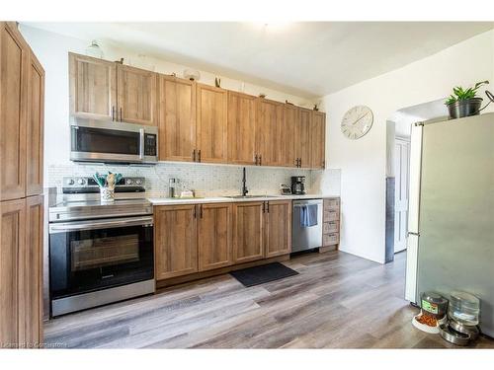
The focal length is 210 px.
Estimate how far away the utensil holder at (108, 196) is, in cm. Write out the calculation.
Endpoints: (107, 187), (107, 203)
Real size ≈ 17.0 cm
Apparent size = 203 - 187 = 16 px
Depth = focal length * real size / apparent size = 210 * 17.0 / 16 = 223.1 cm
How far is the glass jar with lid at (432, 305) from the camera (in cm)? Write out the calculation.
Endpoints: (438, 292), (438, 319)
Real size ≈ 21.5 cm
Apparent size = 319 - 292 = 27 px
Depth = focal length * real size / apparent size = 210 * 21.5 / 27 = 167.2 cm
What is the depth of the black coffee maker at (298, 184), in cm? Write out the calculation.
Endpoints: (298, 175), (298, 194)
Real size ≈ 34.6 cm
Apparent size = 194 - 175 = 19 px
Depth = focal length * real size / apparent size = 210 * 34.6 / 19 = 382.4 cm
